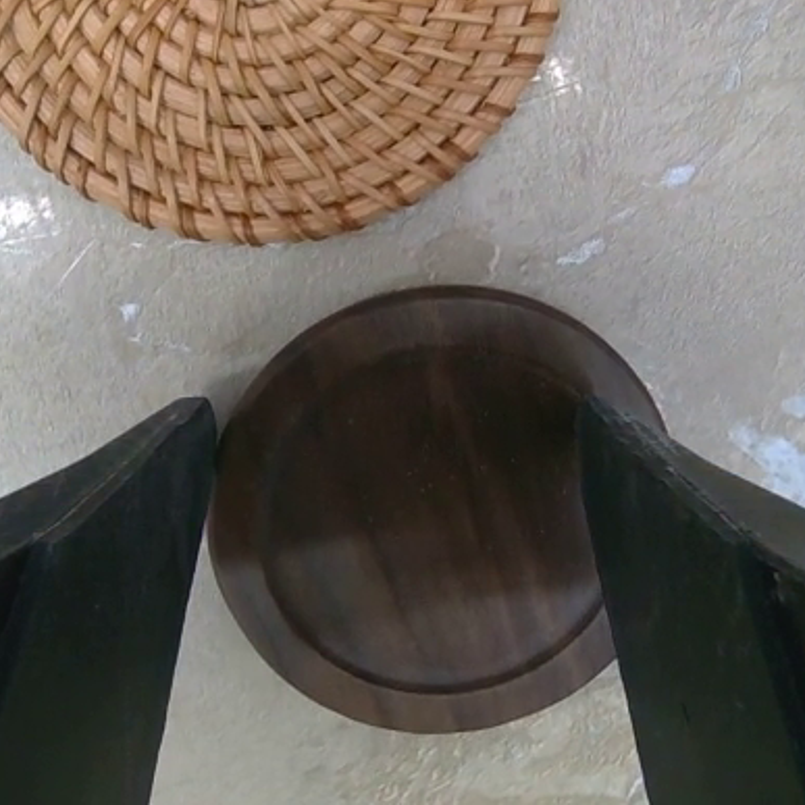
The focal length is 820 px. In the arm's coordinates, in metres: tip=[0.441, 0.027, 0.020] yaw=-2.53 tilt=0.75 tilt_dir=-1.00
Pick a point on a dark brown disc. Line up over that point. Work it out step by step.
Dark brown disc: pixel (402, 556)
Spot straight below the gripper: (395, 416)
Error right in the picture ~ 0.001 m
Error up in the picture ~ -0.026 m
Picture right, in the arm's axes = (cos(yaw), sin(yaw)) = (cos(-2.53), sin(-2.53)) = (-0.819, -0.574)
Picture up, in the arm's axes = (-sin(yaw), cos(yaw)) = (0.574, -0.819)
Move = error right * picture right + error up * picture up = 0.001 * (-0.819, -0.574) + (-0.026) * (0.574, -0.819) = (-0.016, 0.021) m
Target = tip + move = (0.441, 0.027) + (-0.016, 0.021) = (0.425, 0.048) m
Length of the move = sqrt((-0.016)**2 + 0.021**2) = 0.026 m
Already lined up (within 0.02 m)? 0.026 >= 0.02, so no
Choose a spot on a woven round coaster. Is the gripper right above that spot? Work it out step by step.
Woven round coaster: pixel (254, 23)
Spot straight below the gripper: (395, 416)
Error right in the picture ~ -0.024 m
Error up in the picture ~ 0.069 m
Picture right, in the arm's axes = (cos(yaw), sin(yaw)) = (cos(-2.53), sin(-2.53)) = (-0.819, -0.574)
Picture up, in the arm's axes = (-sin(yaw), cos(yaw)) = (0.574, -0.819)
Move = error right * picture right + error up * picture up = -0.024 * (-0.819, -0.574) + 0.069 * (0.574, -0.819) = (0.059, -0.043) m
Target = tip + move = (0.441, 0.027) + (0.059, -0.043) = (0.500, -0.016) m
Length of the move = sqrt(0.059**2 + (-0.043)**2) = 0.073 m
Lined up (within 0.02 m)? 0.073 >= 0.02, so no
